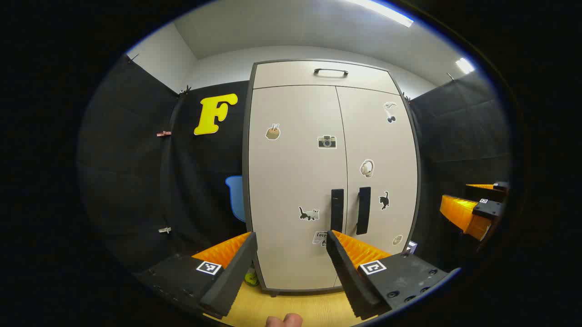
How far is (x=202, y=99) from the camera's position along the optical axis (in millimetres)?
758

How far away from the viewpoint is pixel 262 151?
0.370 meters

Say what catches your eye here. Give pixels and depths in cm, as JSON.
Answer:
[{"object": "shoe cabinet", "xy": [318, 181], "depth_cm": 36.2}]

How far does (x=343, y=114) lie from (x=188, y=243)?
3.918ft

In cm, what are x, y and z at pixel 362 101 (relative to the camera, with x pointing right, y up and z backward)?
(20.3, 22.1, -36.7)

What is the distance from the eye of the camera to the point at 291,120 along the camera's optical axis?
14.72 inches

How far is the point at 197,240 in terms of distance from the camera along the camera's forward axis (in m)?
0.697

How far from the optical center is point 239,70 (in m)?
0.825

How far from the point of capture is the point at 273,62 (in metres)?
0.397

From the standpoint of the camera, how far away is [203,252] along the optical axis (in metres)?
0.081

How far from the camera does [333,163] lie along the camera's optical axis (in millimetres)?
363

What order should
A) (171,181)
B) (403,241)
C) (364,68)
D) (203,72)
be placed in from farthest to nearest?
(203,72) > (171,181) > (364,68) > (403,241)

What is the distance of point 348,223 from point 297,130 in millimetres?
312

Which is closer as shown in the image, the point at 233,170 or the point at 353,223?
the point at 353,223

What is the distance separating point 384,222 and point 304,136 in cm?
36.2

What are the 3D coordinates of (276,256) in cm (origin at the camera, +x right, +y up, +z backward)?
(-5.2, -30.2, -35.7)

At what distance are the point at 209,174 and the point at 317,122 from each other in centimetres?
67.0

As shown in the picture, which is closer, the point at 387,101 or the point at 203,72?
the point at 387,101
